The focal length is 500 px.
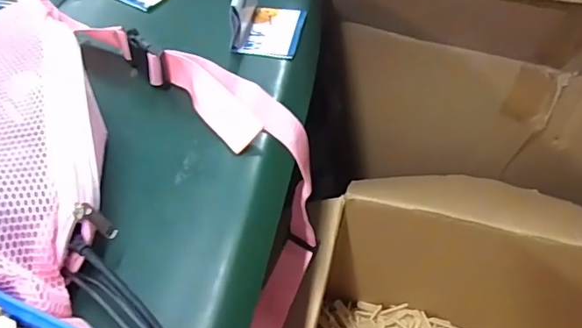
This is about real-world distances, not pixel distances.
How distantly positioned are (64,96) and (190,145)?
0.329ft

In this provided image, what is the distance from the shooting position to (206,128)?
40.9 cm

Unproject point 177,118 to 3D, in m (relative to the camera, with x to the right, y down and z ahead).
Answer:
(-0.095, -0.038, 0.421)

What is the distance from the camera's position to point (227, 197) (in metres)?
0.376

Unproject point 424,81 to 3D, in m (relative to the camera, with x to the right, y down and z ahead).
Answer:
(0.210, -0.130, 0.783)

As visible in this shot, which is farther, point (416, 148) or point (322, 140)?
point (416, 148)

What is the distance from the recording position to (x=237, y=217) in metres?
0.367

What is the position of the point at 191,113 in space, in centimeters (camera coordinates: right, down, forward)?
(-8.4, -4.3, 42.4)

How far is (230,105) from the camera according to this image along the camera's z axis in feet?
1.340

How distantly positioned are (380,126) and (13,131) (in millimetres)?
623

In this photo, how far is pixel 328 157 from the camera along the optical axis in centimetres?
67.7

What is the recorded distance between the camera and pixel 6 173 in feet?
0.997

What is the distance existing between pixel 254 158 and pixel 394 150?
516 millimetres

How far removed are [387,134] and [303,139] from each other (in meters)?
0.454

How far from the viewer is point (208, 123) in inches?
16.07

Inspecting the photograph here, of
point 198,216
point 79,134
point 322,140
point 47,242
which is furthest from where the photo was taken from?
point 322,140

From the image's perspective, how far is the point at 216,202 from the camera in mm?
372

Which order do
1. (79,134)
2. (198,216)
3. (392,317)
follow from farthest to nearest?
1. (392,317)
2. (198,216)
3. (79,134)

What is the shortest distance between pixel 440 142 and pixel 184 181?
0.568 metres

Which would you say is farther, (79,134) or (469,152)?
(469,152)

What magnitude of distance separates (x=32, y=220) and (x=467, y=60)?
62.4 cm

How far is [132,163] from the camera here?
386 mm

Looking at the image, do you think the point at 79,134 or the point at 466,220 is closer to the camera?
the point at 79,134
